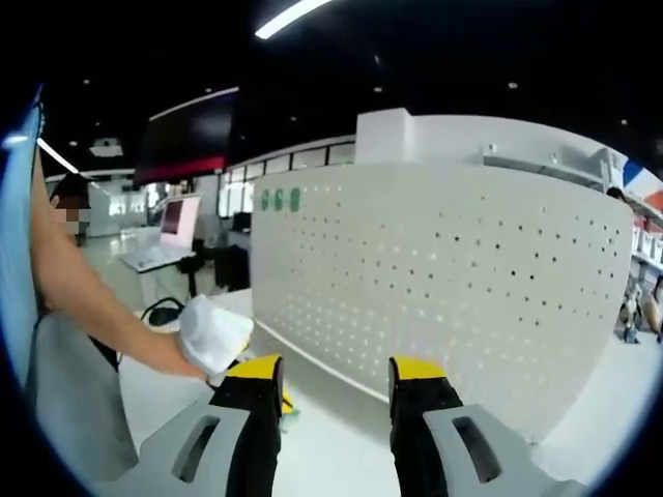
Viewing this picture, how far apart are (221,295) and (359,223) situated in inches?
23.29

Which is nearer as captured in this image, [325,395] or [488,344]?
[488,344]

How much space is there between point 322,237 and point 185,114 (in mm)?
836

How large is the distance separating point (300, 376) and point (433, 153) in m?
2.825

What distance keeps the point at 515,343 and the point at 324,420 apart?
0.285 m

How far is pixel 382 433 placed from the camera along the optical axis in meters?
0.238

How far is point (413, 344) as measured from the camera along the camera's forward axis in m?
0.275

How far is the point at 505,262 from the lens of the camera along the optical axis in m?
0.193

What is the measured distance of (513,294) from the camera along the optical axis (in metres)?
0.188

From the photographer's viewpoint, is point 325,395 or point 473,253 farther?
point 325,395

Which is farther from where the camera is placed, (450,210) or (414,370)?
(450,210)

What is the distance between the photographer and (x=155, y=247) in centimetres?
76.5

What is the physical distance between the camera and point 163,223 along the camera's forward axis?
0.823m

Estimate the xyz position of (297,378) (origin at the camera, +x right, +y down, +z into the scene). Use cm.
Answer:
(-6.8, 22.4, 35.7)

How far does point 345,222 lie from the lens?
0.329 metres

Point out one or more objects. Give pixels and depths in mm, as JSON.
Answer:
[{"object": "pegboard", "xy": [445, 280], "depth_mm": 242}]

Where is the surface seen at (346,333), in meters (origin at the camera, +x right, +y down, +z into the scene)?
(0.019, 0.129, 0.351)

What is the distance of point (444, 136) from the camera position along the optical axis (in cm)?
220.9
